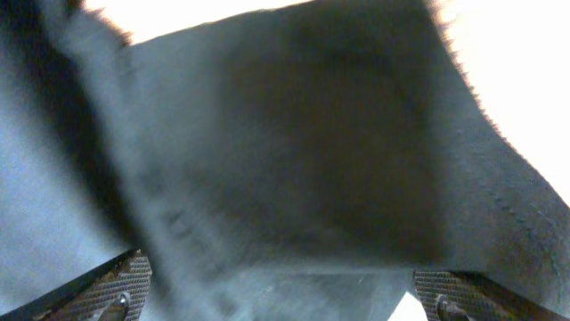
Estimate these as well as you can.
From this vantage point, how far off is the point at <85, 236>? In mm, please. About 145 millimeters.
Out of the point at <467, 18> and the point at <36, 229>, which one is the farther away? My answer is the point at <36, 229>.
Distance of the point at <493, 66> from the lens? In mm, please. Roughly 89 millimeters from the viewpoint.
